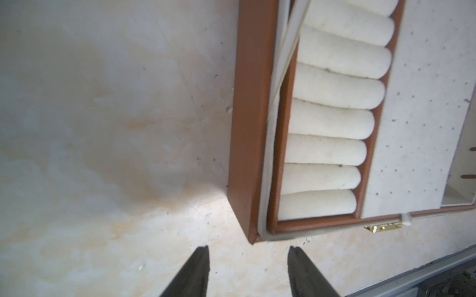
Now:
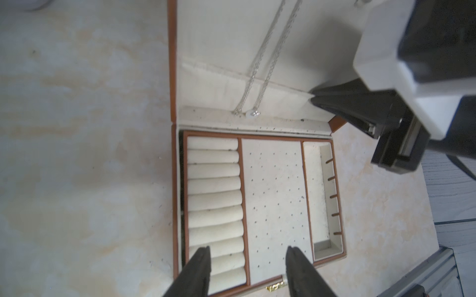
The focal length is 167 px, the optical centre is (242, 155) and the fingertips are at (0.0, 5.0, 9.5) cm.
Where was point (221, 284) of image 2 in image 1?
[321, 206]
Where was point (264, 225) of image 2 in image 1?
[403, 130]
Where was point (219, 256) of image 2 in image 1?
[327, 163]
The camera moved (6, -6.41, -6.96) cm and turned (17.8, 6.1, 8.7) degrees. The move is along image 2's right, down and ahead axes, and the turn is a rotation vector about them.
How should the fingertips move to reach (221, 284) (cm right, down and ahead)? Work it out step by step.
Match in image 1: (321, 206)
Lens distortion: small
With the camera's turn undone = (321, 206) rotated by (-17.8, -6.1, -8.7) degrees = (321, 253)
Disparity in x = 321 − 221 = 100 px
Pixels from centre = 321 − 242 = 79 px
Depth = (focal length × move right − pixels from centre × move ahead) / disparity = (167 × 6 − 79 × (-6.96)) / 100 = (1002 − (-549.84)) / 100 = 1551.84 / 100 = 15.5 cm
Right of the camera ≈ -2.1 cm
Down from the camera ≈ 11.2 cm
From the fingertips = (right, down, depth) − fingertips = (-2.1, 11.2, 15.5) − (0.0, 5.0, 9.5) = (-2.1, 6.2, 6.0) cm
Is that point where the fingertips would close? no
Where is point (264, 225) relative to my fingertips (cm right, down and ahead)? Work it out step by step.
Match in image 1: (403, 130)
Lens distortion: small
With the camera's turn undone = (403, 130) rotated by (-17.8, -6.1, -8.7) degrees = (368, 162)
Disparity in x = 368 − 264 = 104 px
Pixels from centre = 368 − 242 = 126 px
Depth = (focal length × move right − pixels from centre × move ahead) / disparity = (167 × 6 − 126 × (-6.96)) / 104 = (1002 − (-876.96)) / 104 = 1878.96 / 104 = 18.1 cm
Right of the camera ≈ 2.3 cm
Down from the camera ≈ 7.0 cm
From the fingertips = (right, down, depth) − fingertips = (2.3, 7.0, 18.1) − (0.0, 5.0, 9.5) = (2.3, 2.0, 8.6) cm
Is that point where the fingertips would close? no
